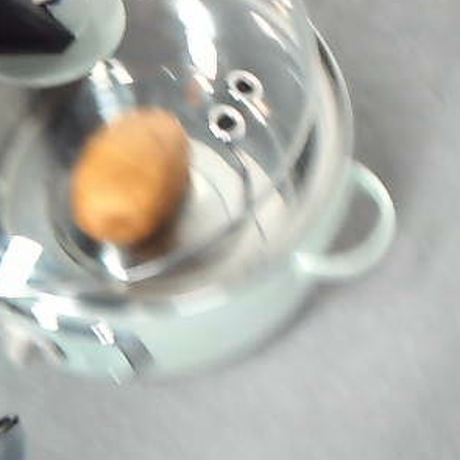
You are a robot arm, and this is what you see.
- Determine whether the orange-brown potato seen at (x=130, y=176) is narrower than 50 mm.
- No.
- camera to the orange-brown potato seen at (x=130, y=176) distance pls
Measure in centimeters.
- About 40.9 cm from the camera.
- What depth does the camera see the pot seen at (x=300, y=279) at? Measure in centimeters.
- Close to 41.2 cm.
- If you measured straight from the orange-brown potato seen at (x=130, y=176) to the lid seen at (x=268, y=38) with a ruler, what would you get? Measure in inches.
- Straight line: 4.8 in.
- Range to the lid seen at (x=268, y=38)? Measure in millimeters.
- It's roughly 429 mm from the lens.
